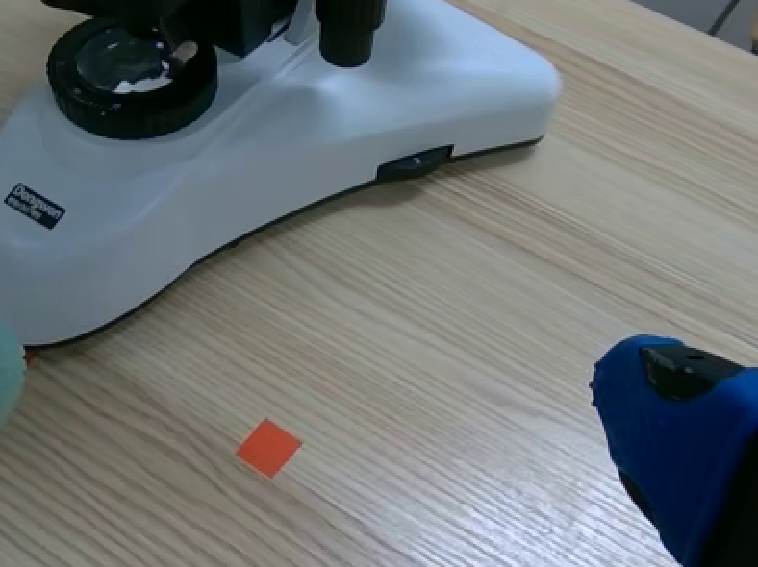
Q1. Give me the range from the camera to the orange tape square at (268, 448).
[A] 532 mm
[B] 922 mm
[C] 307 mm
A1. [C] 307 mm

